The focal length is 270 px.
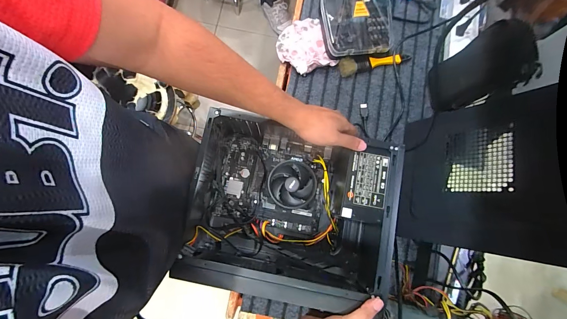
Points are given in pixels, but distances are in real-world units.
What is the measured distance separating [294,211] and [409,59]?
0.49m

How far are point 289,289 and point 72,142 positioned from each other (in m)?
0.35

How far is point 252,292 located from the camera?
0.42m

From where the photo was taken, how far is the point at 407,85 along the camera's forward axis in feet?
2.22

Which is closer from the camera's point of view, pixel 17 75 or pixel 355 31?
pixel 17 75

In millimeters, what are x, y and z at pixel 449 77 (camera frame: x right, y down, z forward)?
(364, -179, 591)

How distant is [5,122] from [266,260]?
1.609ft

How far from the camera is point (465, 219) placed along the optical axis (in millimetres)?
461

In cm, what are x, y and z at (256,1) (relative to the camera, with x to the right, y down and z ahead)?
(-15.8, -91.5, 156.5)

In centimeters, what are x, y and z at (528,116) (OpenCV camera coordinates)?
(38.9, -6.8, 42.7)

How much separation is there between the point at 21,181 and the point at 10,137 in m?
0.03

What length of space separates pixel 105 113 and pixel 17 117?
73 mm

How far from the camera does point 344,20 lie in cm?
63.1

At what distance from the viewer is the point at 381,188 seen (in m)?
0.46

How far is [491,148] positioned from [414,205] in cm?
17.1

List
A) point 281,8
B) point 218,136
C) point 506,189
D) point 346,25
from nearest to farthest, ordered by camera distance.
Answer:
point 506,189 < point 218,136 < point 346,25 < point 281,8

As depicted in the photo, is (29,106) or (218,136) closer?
(29,106)

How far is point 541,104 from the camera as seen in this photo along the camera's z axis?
1.367 ft

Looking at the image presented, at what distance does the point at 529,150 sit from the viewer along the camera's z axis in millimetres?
418

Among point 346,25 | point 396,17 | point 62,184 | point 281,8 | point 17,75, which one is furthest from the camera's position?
point 281,8

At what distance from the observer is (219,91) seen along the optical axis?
343 millimetres

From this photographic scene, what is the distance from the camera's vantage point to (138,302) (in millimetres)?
297

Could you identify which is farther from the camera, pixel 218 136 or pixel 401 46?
pixel 401 46
